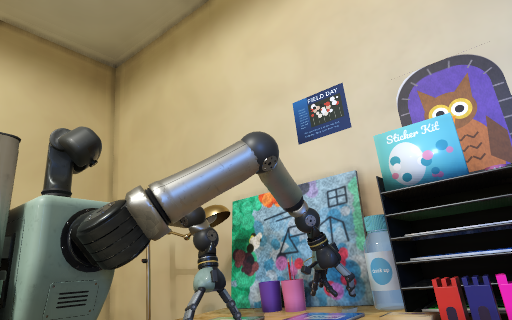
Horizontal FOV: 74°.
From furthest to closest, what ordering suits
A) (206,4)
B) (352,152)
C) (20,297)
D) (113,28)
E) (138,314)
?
(113,28)
(206,4)
(138,314)
(352,152)
(20,297)

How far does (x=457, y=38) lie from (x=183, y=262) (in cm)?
153.7

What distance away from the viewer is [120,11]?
2.034 meters

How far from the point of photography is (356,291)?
1.120 m

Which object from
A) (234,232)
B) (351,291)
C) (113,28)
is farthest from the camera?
(113,28)

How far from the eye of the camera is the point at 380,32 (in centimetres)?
132.0

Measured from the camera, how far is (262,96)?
1628mm

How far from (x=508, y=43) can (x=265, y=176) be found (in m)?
0.891

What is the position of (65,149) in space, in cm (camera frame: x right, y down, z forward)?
(-46.9, -2.6, 83.4)

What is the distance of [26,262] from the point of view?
0.628 metres

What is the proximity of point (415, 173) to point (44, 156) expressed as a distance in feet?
6.557

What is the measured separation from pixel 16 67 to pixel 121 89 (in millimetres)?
635

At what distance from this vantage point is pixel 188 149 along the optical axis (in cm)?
188.8

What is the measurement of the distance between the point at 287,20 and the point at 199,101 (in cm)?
64.4

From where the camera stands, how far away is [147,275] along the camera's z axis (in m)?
1.520

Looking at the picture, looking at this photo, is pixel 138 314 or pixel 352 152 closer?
pixel 352 152

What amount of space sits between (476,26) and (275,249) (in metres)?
1.060

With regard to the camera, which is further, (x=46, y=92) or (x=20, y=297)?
(x=46, y=92)

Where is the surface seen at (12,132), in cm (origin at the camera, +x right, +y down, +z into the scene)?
(-136.0, -15.4, 189.4)

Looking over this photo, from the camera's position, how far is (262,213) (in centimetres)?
146.6

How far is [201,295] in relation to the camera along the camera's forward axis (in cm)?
90.5

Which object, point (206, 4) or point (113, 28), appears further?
point (113, 28)

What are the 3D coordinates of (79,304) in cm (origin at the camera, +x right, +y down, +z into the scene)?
(-35.4, 29.0, 68.0)
